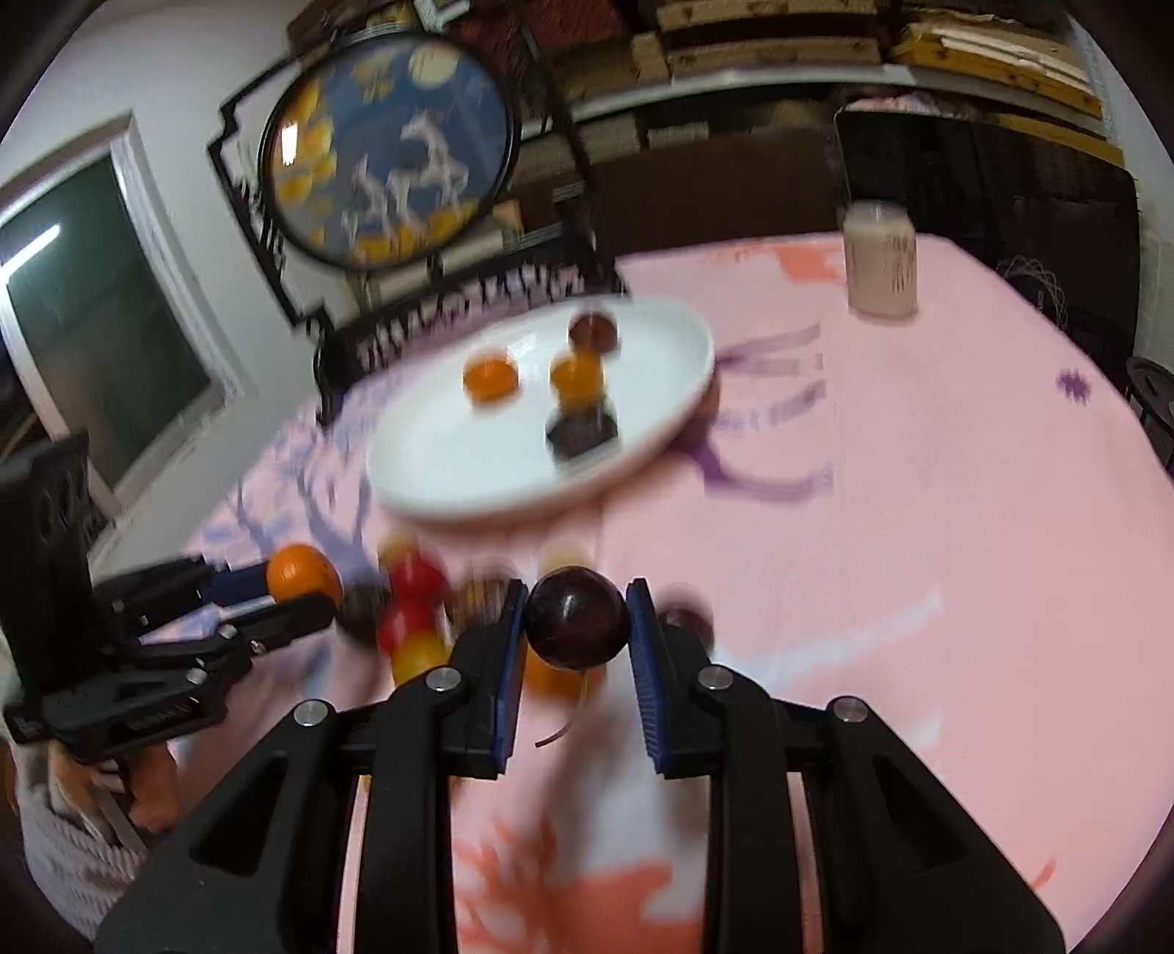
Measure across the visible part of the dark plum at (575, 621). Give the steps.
True size ~ 2.8 cm
Edge pixels: (563, 567), (587, 670)
Size in pixels = sqrt((587 - 563)**2 + (670 - 567)**2) = 106 px
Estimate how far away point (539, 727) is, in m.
0.159
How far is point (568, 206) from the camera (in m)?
0.428
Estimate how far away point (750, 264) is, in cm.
44.7
